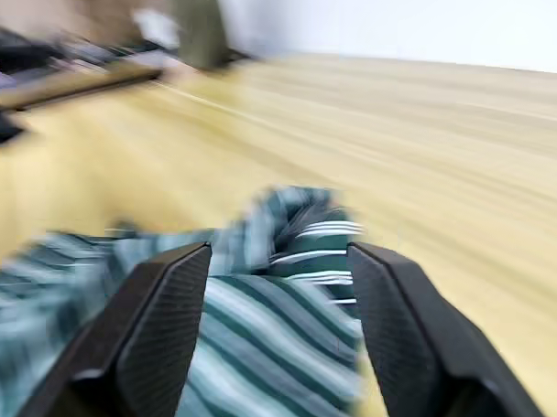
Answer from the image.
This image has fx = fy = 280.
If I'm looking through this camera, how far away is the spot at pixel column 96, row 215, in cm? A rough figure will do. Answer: 32 centimetres.
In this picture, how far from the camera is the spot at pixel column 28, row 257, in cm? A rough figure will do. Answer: 26 centimetres.
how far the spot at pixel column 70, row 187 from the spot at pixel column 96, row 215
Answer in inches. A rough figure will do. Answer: 4 inches.
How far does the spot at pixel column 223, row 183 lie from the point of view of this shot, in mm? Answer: 350 millimetres.
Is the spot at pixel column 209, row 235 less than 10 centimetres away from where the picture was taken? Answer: No.
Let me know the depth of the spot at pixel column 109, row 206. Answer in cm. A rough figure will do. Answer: 33 centimetres.
